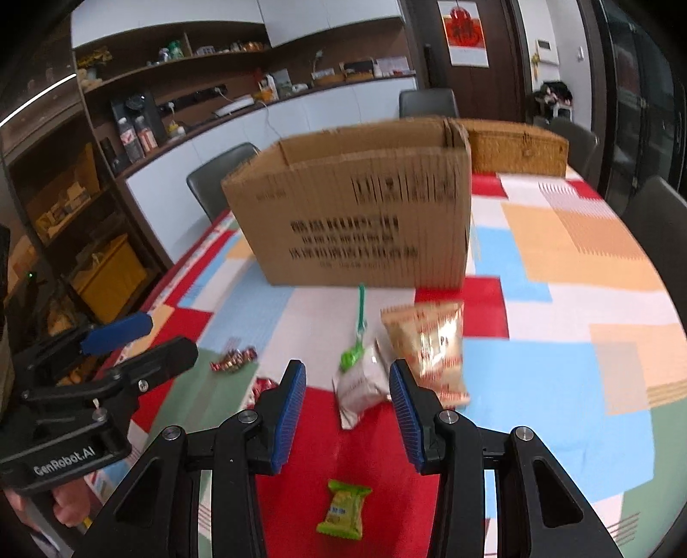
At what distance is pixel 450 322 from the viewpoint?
7.37 inches

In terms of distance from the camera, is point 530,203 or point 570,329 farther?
point 530,203

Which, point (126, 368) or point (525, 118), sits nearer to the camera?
point (126, 368)

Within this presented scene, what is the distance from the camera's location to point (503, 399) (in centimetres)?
17.5

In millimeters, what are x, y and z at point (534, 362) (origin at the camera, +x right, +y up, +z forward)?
(166, -59, 187)

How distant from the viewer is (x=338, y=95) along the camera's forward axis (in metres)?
1.580

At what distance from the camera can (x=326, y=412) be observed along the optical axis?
0.206 metres

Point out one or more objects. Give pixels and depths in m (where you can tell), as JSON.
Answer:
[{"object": "open cardboard box", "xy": [361, 215], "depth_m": 0.222}, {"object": "green packet", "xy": [344, 509], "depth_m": 0.135}, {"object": "orange-white bag", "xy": [430, 344], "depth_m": 0.185}, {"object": "wicker basket", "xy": [515, 146], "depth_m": 0.398}, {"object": "green lollipop", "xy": [353, 354]}, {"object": "white packet", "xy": [363, 389], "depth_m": 0.179}]

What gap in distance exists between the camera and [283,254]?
0.929ft

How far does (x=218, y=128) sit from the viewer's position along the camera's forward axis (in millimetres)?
1026

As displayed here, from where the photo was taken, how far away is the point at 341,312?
281mm

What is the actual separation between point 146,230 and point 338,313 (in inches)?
40.76

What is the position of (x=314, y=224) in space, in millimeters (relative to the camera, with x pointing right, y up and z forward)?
(-32, 67, 242)

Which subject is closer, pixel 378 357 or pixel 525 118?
pixel 378 357

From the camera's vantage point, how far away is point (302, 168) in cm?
19.7

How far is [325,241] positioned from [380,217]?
0.063 metres

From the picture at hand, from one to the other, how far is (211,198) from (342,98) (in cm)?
146.5

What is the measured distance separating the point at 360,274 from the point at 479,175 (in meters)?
0.381
